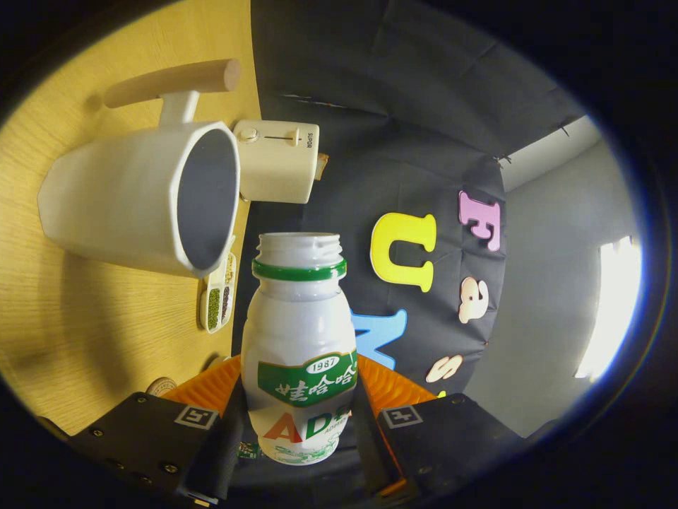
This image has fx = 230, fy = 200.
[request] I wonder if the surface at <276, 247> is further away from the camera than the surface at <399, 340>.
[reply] No.
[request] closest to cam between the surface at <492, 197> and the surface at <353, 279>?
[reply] The surface at <353, 279>.
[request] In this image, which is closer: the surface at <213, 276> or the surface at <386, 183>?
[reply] The surface at <213, 276>.
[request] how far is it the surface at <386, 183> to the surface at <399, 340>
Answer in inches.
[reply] 26.6in.
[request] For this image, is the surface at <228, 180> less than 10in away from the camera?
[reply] Yes.
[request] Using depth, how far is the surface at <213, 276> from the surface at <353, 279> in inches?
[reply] 20.9in.
